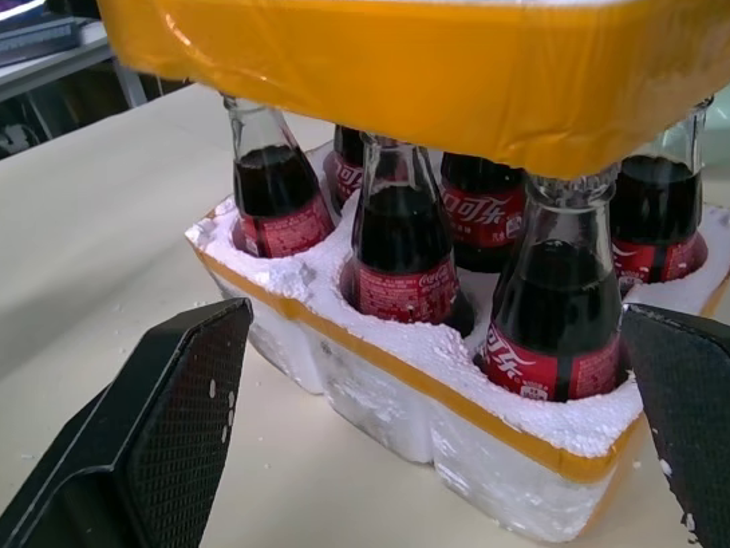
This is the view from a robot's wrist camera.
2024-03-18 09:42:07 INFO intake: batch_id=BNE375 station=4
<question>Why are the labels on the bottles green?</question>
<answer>They're red, not green.</answer>
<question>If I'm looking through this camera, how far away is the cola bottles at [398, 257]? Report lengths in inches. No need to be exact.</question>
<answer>The depth is 9 in.</answer>
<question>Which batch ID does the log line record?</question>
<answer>The log line records batch ID BNE375.</answer>
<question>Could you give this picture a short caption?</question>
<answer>Cola bottles in a foam holder</answer>
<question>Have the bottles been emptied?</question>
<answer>No, they still have dark liquid in them.</answer>
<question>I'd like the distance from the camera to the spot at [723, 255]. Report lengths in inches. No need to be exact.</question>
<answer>Somewhere near 10 in.</answer>
